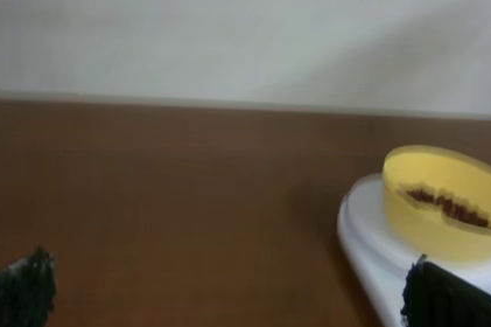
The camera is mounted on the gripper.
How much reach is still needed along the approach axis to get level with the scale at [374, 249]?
Around 7.0 inches to go.
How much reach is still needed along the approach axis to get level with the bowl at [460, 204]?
Around 9.1 inches to go.
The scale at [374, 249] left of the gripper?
No.
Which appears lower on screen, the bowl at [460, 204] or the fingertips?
In the photo, the fingertips appear lower than the bowl at [460, 204].
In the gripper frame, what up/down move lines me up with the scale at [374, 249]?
It's 5.8 inches down.
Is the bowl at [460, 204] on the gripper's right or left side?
Right for the bowl at [460, 204].
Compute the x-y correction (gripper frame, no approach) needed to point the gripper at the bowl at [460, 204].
It's 8.6 inches right and 5.5 inches down in the gripper's frame.
